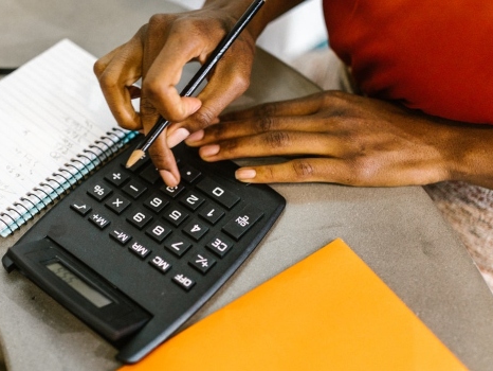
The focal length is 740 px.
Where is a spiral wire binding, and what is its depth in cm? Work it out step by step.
Position in the image: (65, 179)
Edges: (0, 233), (135, 131)
Apparent span = √((135 - 0)² + (233 - 131)²) = 169 px
Physical span ≈ 12.1 cm
Depth = focal length × physical span / apparent span = 740 × 12.1 / 169 = 53.0 cm
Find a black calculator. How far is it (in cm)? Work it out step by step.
Position in the image: (144, 246)
Edges: (8, 271), (281, 197)
Apparent span = √((281 - 8)² + (271 - 197)²) = 283 px
Physical span ≈ 18.3 cm
Depth = focal length × physical span / apparent span = 740 × 18.3 / 283 = 47.9 cm
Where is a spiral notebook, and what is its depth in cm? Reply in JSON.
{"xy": [20, 139], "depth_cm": 55.2}
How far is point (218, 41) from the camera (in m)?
0.540
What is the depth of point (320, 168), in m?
0.531
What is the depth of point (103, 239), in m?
0.482
